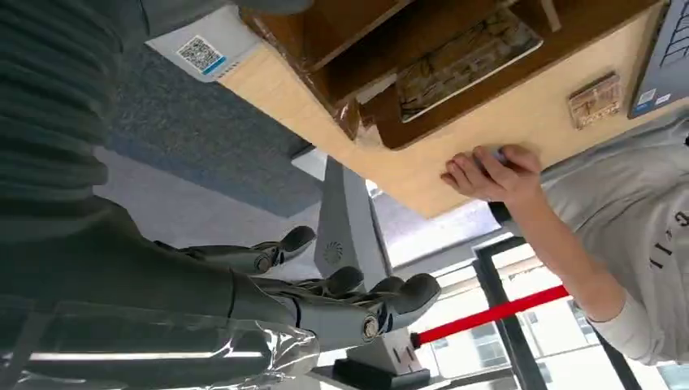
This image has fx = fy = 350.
Query: Is the printed code square at (200, 49) or is the spot at (334, 19) the farther one from the camera?
Result: The printed code square at (200, 49)
Query: If you measured from the camera, how much farther would the spot at (614, 322) be than the flat card at (465, 58)?
Result: 547 mm
Query: Next, the distance between the flat card at (465, 58) and the printed code square at (200, 49).
Result: 177 mm
Query: Which is farther from the spot the photo was taken from, the spot at (252, 141) or the spot at (356, 59)?
Result: The spot at (252, 141)
Query: Please compare the spot at (334, 375) and the spot at (442, 158) and say which is nearer to the camera.
Result: The spot at (442, 158)
Query: Distance of the spot at (216, 95) from the lens?
Result: 1235 mm
Query: What's the straight distance from the spot at (614, 322) over to the spot at (334, 19)?
Result: 820 mm
